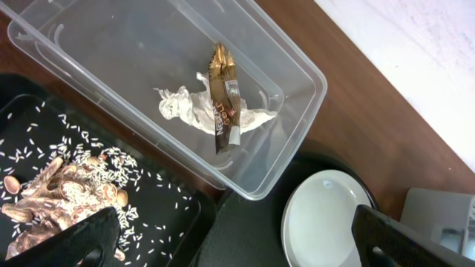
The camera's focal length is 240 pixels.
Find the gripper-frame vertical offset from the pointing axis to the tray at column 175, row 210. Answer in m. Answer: down 0.153
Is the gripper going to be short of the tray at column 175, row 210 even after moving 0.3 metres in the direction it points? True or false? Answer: false
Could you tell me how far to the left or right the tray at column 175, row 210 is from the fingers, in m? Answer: left 0.081
